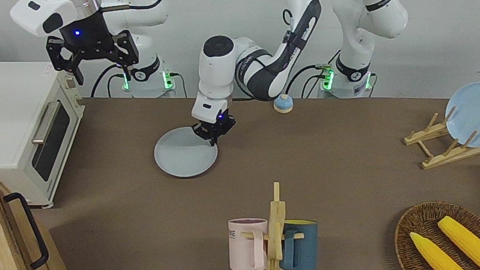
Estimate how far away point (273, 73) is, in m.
0.858
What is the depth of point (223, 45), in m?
0.838
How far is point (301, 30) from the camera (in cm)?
84.0
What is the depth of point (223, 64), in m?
0.840
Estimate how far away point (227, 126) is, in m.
1.079
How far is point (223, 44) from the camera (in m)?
0.841
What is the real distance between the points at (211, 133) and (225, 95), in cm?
16.8
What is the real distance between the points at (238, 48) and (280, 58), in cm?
10.2
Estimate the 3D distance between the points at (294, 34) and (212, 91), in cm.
23.6
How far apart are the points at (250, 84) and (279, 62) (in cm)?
8.7
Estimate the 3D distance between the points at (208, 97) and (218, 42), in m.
0.140
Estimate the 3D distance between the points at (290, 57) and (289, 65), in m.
0.024
